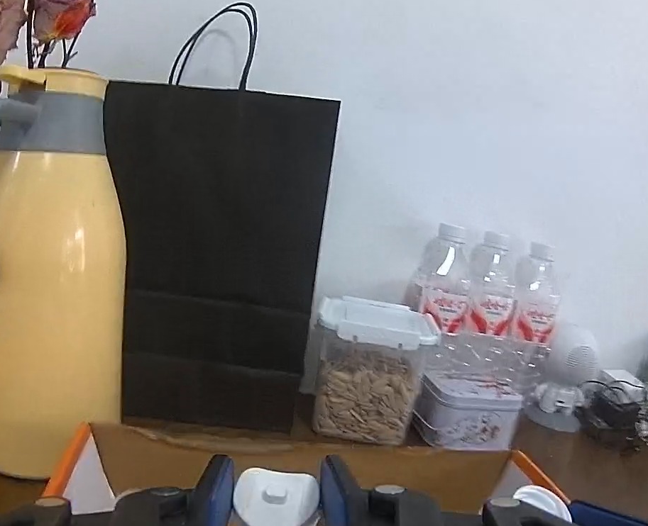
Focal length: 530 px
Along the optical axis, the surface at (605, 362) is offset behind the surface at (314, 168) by 22.1 cm.
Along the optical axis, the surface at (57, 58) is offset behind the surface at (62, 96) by 6.2 cm.
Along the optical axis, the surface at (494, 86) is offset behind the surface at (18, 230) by 29.6 cm.
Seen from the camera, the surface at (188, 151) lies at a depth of 47.8 cm.
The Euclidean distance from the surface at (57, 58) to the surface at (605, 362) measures 78.4 cm.
